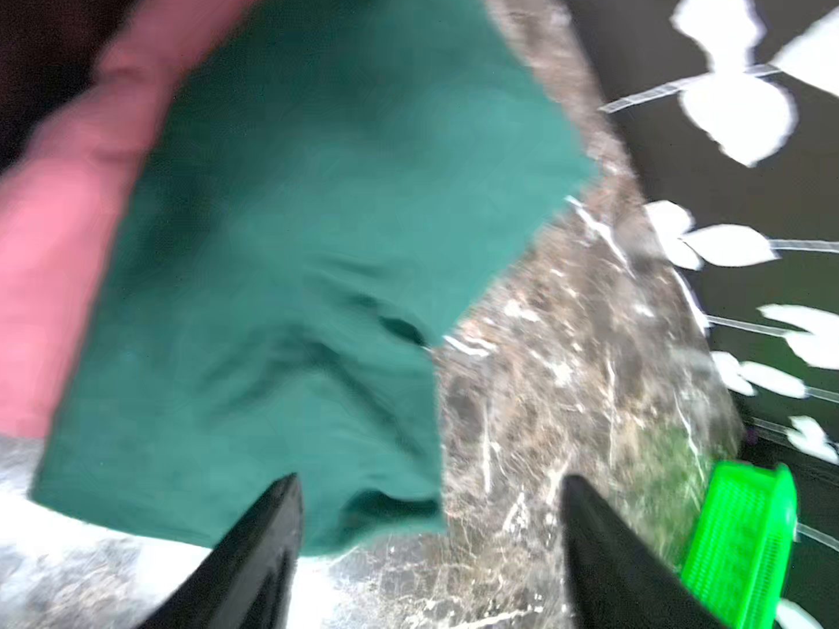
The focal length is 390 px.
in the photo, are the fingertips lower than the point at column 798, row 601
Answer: no
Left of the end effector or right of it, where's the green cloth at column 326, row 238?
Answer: left
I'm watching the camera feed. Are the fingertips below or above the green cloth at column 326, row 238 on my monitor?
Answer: below
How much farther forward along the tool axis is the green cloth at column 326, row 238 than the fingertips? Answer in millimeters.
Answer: 92
